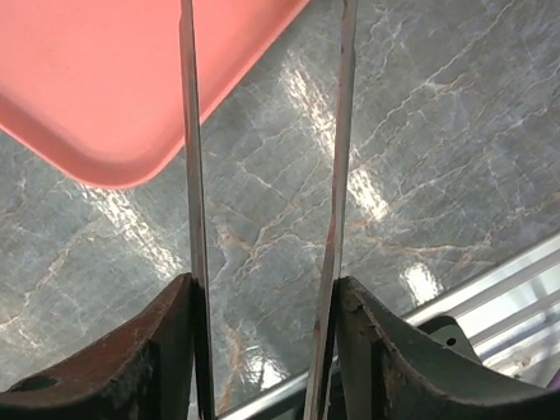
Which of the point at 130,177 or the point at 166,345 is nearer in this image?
the point at 166,345

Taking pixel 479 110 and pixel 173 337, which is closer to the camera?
pixel 173 337

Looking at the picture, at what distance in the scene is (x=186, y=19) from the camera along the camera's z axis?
226 mm

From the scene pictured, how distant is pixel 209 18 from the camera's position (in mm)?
231

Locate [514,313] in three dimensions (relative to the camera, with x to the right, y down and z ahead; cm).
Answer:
(15.4, 6.8, 32.6)

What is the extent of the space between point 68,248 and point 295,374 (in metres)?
0.165

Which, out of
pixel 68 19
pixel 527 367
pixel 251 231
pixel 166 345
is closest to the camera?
pixel 166 345

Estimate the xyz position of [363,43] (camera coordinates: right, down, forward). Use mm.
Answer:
(41, -81, 247)

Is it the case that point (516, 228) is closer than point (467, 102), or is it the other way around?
point (467, 102)

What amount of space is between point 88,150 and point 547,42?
239 mm

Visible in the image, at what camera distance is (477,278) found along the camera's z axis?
311 millimetres

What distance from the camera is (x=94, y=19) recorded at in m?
0.227

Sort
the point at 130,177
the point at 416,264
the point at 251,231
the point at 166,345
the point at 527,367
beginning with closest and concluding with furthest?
the point at 166,345
the point at 130,177
the point at 251,231
the point at 416,264
the point at 527,367

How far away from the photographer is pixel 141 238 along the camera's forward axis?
0.276 meters

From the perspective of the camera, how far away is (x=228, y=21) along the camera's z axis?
0.232 meters

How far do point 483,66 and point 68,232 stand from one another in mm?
236

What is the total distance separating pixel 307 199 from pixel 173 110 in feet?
0.282

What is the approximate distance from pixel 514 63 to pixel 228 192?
0.163 metres

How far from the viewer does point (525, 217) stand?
29.7 centimetres

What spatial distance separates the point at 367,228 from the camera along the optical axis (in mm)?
289

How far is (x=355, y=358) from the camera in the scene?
0.114 meters

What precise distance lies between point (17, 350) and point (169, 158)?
162 mm

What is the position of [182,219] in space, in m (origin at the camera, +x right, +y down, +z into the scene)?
(-0.054, 0.005, 0.274)
